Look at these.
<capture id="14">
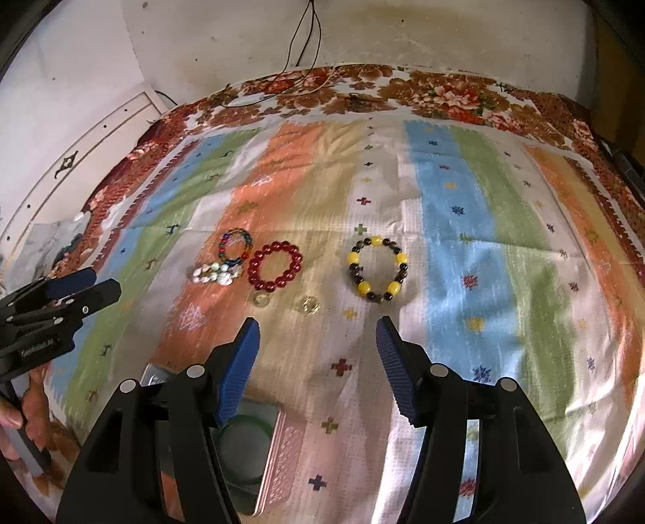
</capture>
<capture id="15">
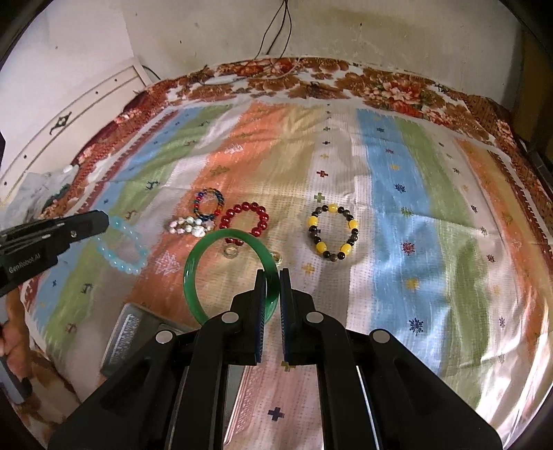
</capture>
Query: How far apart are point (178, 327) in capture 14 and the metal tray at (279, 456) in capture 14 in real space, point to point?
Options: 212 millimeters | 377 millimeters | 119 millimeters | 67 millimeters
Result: 212 millimeters
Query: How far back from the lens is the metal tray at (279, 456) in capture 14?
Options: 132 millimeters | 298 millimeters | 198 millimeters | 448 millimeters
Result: 132 millimeters
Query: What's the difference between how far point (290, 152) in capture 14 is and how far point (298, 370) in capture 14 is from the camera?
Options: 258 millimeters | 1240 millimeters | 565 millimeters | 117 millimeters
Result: 258 millimeters
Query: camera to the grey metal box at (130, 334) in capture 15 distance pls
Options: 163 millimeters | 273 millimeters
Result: 163 millimeters
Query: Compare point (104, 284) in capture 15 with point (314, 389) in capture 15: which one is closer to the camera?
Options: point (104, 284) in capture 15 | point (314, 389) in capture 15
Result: point (314, 389) in capture 15
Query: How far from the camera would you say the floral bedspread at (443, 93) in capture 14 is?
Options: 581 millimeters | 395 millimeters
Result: 581 millimeters
